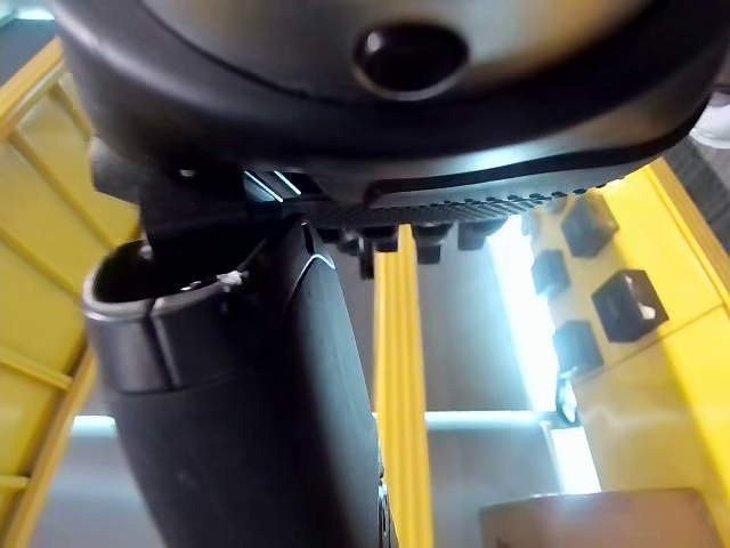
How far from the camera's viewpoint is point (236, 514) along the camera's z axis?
67 millimetres

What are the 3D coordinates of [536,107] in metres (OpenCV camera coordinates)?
(0.025, -0.026, 0.053)

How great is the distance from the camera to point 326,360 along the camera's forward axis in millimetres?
82

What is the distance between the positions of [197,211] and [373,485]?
0.263 ft

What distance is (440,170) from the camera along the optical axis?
0.062 meters

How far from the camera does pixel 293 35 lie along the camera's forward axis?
1.89 inches

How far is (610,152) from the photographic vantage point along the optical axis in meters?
0.061

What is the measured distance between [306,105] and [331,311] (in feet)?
0.160

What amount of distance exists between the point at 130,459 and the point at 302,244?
56 mm

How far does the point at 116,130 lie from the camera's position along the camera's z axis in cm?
5.9

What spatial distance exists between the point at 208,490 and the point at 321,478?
0.071 feet

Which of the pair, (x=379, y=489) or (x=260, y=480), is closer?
(x=260, y=480)

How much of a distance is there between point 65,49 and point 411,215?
68 millimetres

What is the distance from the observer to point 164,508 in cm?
7.0

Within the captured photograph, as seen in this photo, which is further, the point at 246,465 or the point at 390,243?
the point at 390,243

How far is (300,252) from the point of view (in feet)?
0.247

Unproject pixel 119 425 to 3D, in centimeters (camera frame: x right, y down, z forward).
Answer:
(-4.8, 2.8, 6.6)

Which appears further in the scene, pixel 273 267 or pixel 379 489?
pixel 379 489

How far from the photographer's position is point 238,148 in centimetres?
5.8

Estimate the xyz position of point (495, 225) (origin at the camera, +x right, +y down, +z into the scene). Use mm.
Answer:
(34, -15, 95)
